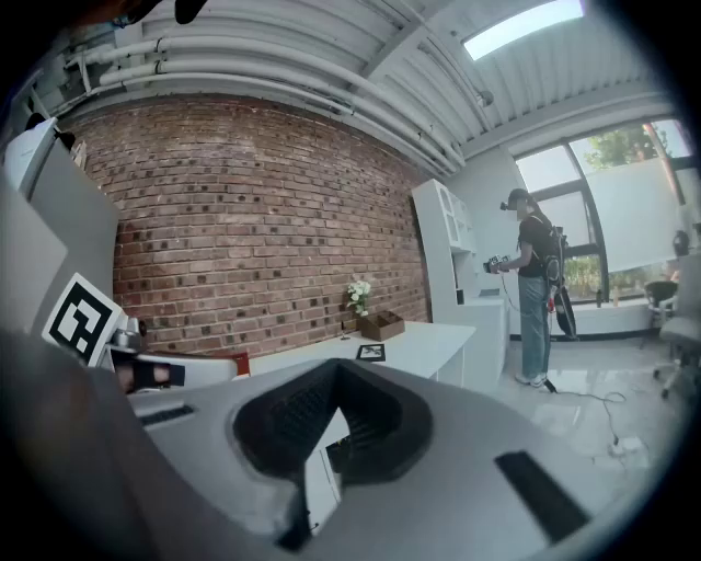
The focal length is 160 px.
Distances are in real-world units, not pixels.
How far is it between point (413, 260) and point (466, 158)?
2010 mm

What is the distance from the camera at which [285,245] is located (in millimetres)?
837

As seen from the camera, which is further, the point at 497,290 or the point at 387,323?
the point at 497,290

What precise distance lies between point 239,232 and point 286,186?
15.16 inches

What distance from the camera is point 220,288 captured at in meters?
0.654

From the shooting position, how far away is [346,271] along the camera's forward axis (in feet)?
3.389

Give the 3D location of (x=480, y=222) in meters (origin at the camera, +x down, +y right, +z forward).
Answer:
(-0.793, 1.911, 1.864)

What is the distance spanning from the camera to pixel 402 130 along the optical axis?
1.245 m

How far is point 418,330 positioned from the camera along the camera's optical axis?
2.794 ft

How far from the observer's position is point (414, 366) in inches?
19.56

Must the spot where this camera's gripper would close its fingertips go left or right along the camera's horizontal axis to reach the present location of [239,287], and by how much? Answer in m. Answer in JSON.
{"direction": "left", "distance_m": 0.481}

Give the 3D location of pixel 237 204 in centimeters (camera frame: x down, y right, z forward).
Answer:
(-38.1, -53.8, 71.2)

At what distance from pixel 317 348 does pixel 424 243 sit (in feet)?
4.257

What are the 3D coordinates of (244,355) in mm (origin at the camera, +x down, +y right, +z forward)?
(344, -447, 648)

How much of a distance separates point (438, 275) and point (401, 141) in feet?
4.808

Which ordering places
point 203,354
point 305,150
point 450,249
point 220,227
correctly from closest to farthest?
point 203,354, point 220,227, point 305,150, point 450,249

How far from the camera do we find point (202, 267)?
2.014 ft

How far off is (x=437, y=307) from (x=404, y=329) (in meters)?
0.735

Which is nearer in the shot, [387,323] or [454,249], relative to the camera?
[387,323]

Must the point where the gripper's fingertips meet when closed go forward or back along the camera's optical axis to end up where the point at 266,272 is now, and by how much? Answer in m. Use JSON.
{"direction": "forward", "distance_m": 0.670}

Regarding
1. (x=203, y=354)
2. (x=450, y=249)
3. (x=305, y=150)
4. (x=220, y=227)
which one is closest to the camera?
(x=203, y=354)

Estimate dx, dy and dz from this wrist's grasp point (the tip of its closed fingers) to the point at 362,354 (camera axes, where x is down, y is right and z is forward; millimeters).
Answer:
(251, 81, 529)

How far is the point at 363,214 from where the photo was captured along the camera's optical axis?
1156 mm

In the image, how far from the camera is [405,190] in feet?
5.002

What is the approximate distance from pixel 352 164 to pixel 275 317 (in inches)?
48.32

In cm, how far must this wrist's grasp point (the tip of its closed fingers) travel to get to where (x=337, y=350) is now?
70.4

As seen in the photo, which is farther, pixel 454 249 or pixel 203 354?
pixel 454 249
